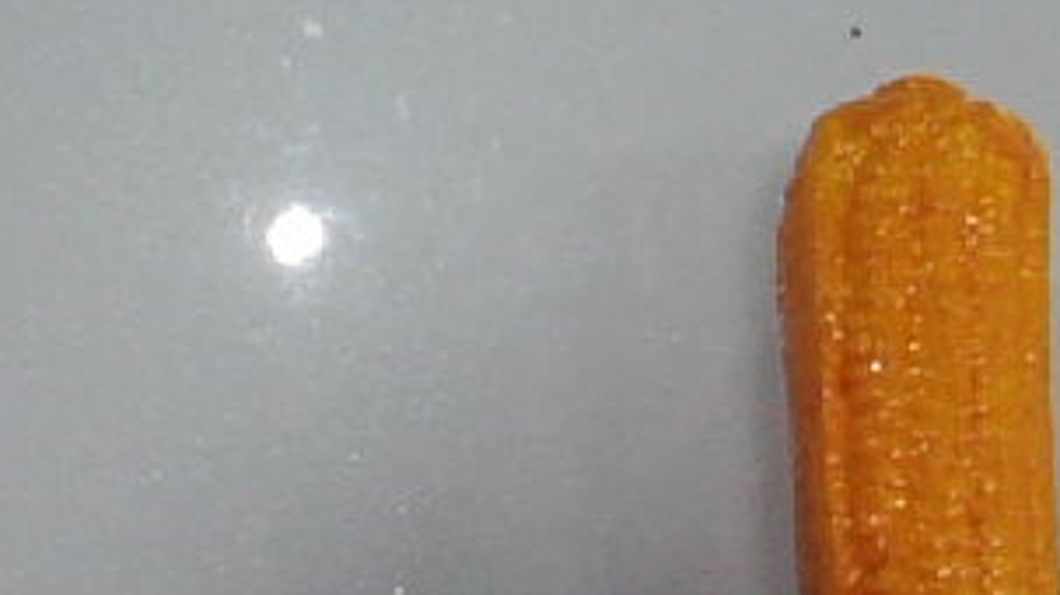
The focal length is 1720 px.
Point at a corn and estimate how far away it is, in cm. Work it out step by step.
Location: (918, 341)
Endpoints: (794, 474), (1050, 465)
Size in pixels = sqrt((1050 - 794)^2 + (474 - 465)^2) = 256 px
Physical size: about 4.0 cm
Depth = focal length * physical size / size in pixels = 1720 * 4.0 / 256 = 26.9 cm
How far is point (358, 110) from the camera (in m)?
0.35
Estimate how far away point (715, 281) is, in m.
0.33
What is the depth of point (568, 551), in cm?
30.9
